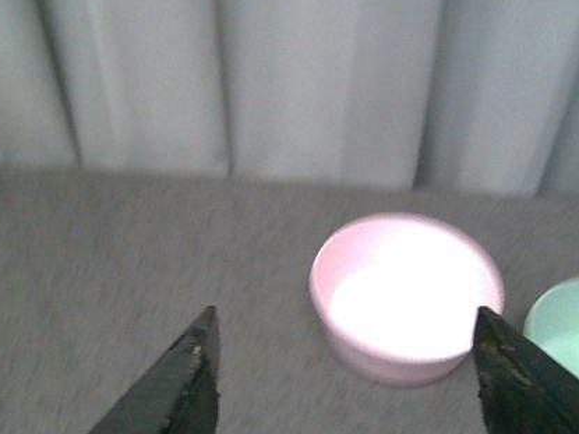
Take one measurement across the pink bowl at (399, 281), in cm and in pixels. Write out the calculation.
Actual size ≈ 12.1 cm
Opposite edges: (346, 362), (451, 228)
Apparent size = √((451 - 346)² + (362 - 228)²) = 170 px
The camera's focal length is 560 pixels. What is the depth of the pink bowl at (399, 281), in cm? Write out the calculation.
Distance from the camera = focal length · actual size / apparent size = 560 · 12.1 / 170 = 39.9 cm
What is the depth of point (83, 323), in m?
0.405
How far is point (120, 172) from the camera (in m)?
0.508
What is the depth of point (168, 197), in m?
0.524
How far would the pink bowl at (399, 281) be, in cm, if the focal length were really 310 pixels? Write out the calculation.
Distance from the camera = focal length · actual size / apparent size = 310 · 12.1 / 170 = 22.1 cm
